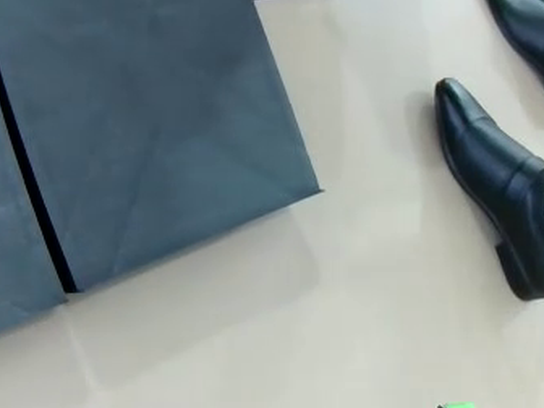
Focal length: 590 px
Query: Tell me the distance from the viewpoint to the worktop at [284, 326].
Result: 48.8 cm
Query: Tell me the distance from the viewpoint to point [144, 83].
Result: 41.1 cm
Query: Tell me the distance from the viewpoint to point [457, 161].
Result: 62.7 cm
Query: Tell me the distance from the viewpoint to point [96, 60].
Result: 39.3 cm
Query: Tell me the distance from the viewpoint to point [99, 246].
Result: 37.9 cm
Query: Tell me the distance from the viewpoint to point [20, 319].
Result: 34.4 cm
